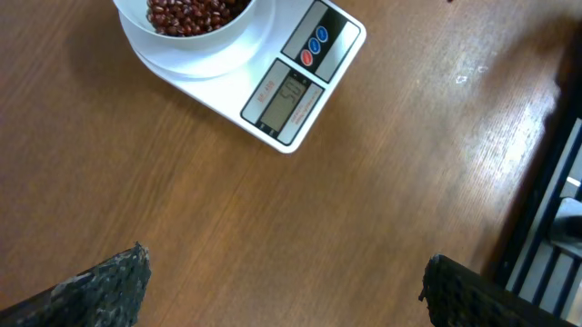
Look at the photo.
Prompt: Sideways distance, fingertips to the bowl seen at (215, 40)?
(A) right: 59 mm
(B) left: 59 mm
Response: B

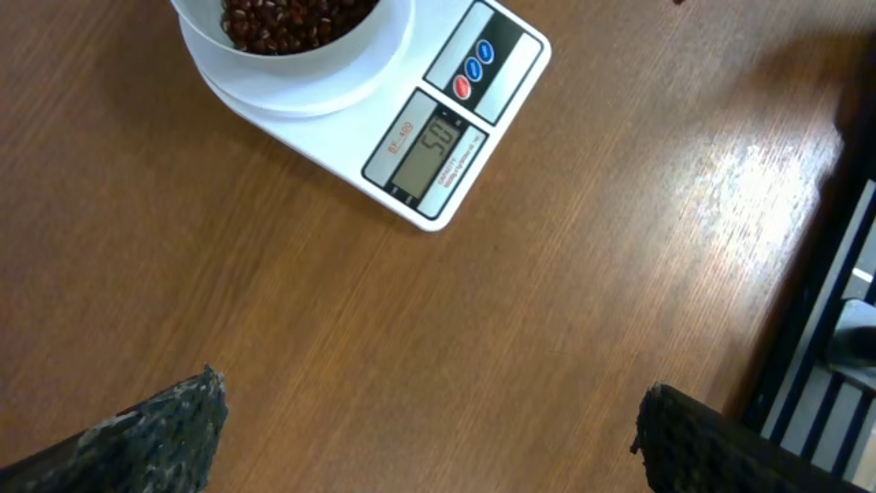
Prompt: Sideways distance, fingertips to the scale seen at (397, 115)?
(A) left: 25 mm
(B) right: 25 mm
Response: A

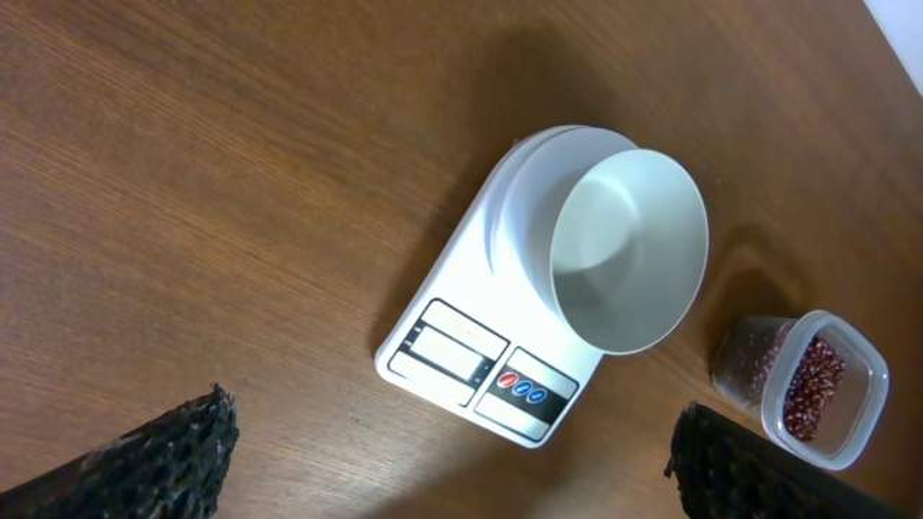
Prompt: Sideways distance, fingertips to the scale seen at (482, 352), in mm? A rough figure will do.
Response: Right: 14 mm

